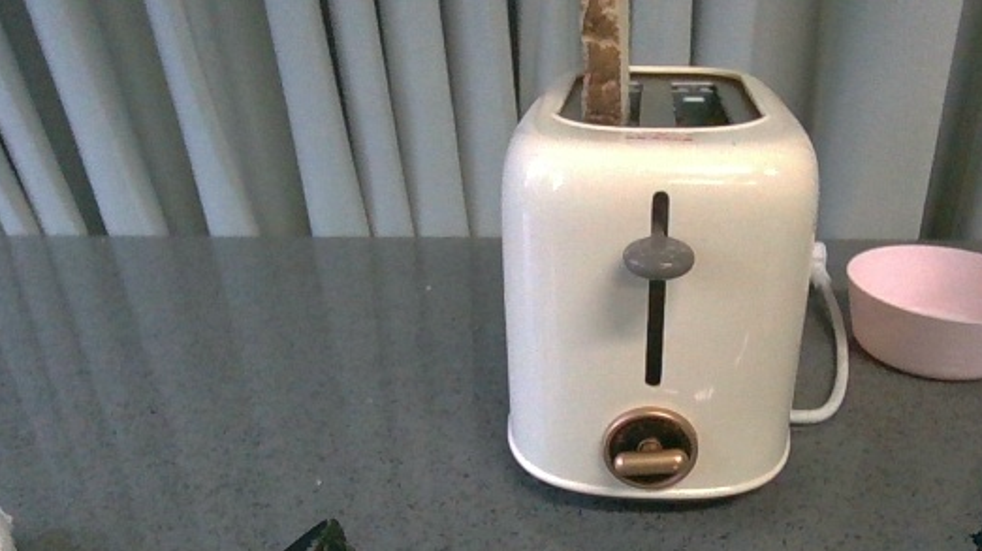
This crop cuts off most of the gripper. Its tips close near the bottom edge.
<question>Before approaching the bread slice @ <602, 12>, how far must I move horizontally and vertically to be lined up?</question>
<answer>0.0 inches to the left / 1.7 inches up.</answer>
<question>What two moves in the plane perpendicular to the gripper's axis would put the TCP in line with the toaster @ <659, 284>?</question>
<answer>0.7 inches to the right / 1.6 inches down.</answer>
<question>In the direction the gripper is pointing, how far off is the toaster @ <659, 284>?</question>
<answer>Around 6.9 inches.</answer>
